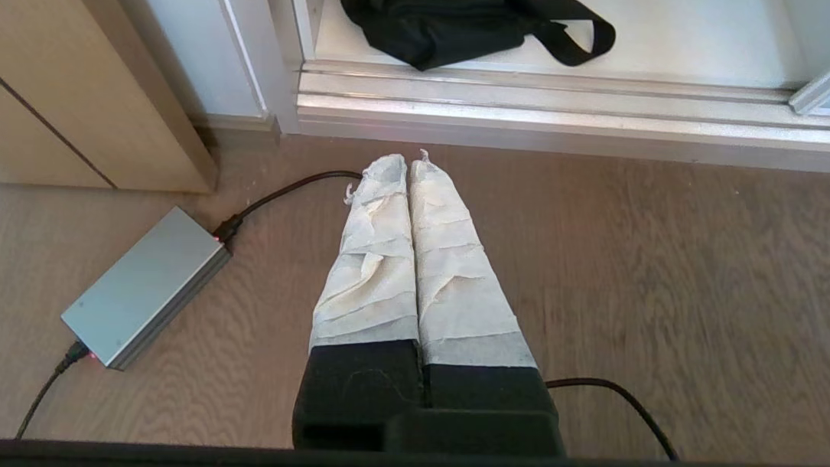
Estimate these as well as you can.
- So how far away from us is the flat grey box at (143, 288) in this picture?
1. 68.5 cm
2. 108.6 cm
- 1
- What's the distance from my viewpoint to the pale wooden panel at (17, 70)?
1. 28.4 cm
2. 90.3 cm
3. 50.6 cm
4. 15.9 cm
- 3
- Could a parallel gripper set to 6 cm close around the flat grey box at (143, 288)?
1. No
2. Yes
- 1
